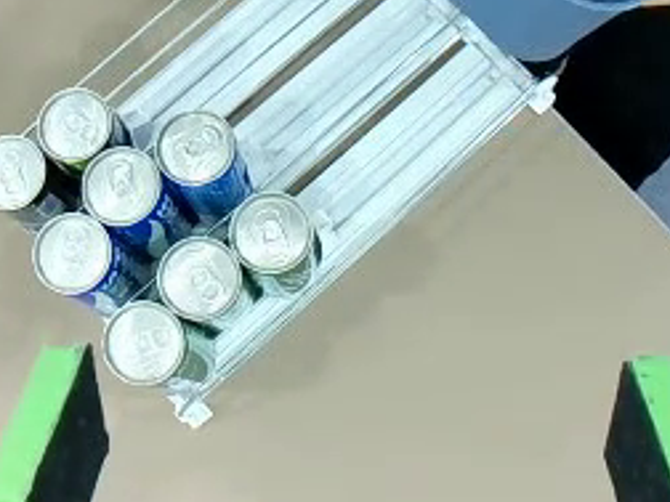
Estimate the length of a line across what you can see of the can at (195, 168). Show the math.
Physical size ≈ 4.6 cm
Edges: (171, 179), (237, 151)
Size in pixels = sqrt((237 - 171)^2 + (179 - 151)^2) = 72 px
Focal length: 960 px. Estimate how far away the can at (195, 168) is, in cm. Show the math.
Distance from the camera = focal length * physical size / size in pixels = 960 * 4.6 / 72 = 61.3 cm
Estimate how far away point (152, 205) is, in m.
0.589
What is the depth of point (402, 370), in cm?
69.4
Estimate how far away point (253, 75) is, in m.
0.762
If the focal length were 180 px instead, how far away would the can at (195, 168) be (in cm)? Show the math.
Distance from the camera = focal length * physical size / size in pixels = 180 * 4.6 / 72 = 11.5 cm
